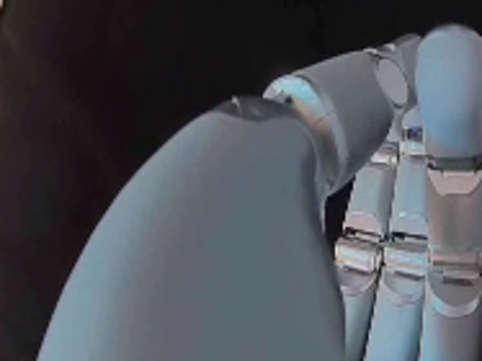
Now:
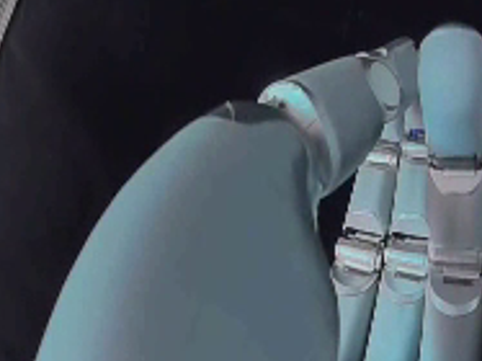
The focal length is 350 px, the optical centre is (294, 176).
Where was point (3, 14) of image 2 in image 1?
out of view
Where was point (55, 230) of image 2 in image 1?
[60, 211]
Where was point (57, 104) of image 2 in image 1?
[55, 85]
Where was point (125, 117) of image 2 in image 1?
[123, 89]
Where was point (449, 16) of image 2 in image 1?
out of view
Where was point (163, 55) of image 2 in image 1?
[159, 23]
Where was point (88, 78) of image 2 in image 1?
[84, 56]
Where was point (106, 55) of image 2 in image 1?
[101, 30]
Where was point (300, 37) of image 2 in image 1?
out of view
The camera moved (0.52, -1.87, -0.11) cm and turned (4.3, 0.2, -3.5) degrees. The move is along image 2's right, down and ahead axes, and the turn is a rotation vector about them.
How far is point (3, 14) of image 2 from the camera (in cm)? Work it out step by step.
In image 1: out of view, so can't triangulate
Depth ~ 98.6 cm
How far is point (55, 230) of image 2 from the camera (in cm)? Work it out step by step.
In image 1: (60, 211)
Lens distortion: too large to triangulate
Depth ~ 77.0 cm
